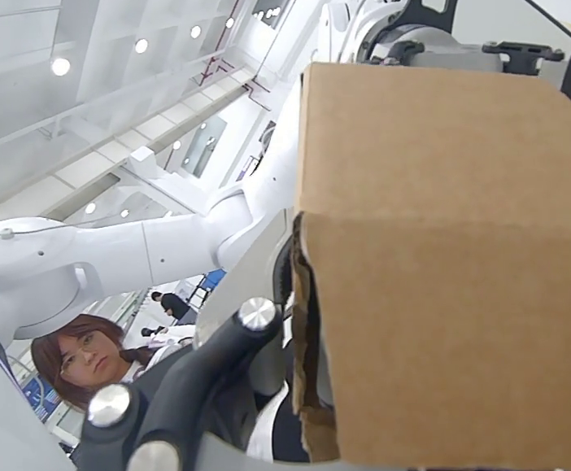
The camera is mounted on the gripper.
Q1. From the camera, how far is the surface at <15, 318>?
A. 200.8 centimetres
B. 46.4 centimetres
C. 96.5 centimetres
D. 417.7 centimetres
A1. B

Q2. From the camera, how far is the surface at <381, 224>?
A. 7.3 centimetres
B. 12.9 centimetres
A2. A

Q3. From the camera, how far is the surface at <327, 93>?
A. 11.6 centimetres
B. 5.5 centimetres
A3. A

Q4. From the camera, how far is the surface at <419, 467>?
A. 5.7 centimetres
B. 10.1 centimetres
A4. A

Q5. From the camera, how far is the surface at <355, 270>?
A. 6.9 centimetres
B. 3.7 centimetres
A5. A

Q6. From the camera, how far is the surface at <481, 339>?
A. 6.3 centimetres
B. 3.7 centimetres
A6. A

